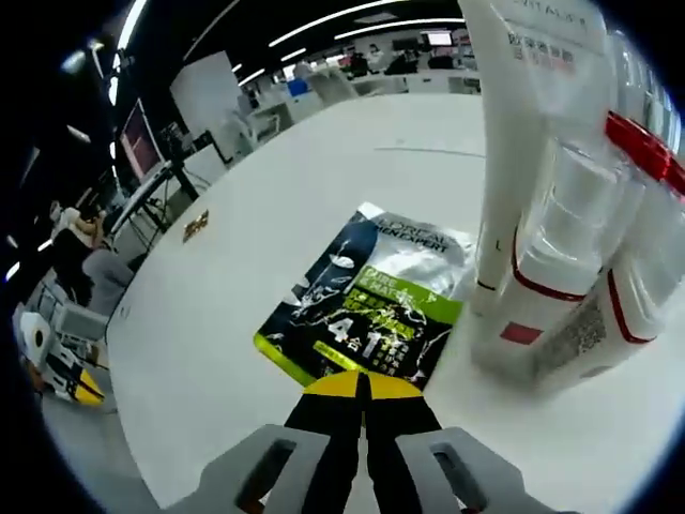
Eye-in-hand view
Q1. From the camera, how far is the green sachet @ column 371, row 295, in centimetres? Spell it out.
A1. fifteen centimetres

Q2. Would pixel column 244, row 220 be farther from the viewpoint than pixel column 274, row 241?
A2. yes

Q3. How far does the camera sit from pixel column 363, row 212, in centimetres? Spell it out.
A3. twenty-two centimetres

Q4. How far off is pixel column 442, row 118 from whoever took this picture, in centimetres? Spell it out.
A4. thirty-eight centimetres

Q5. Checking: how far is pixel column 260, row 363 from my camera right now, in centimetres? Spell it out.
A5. fourteen centimetres

